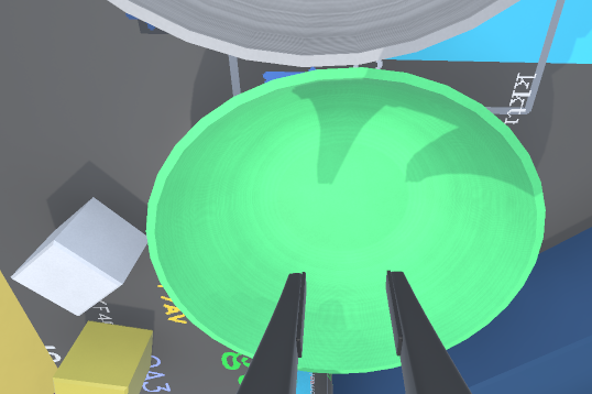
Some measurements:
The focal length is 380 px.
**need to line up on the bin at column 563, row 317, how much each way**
4.1in to the right, 1.4in down

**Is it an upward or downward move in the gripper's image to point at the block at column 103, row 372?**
down

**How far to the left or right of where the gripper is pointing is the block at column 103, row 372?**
5.1in to the left

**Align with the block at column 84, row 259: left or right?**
left

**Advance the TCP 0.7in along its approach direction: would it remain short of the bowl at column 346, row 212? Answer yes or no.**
yes

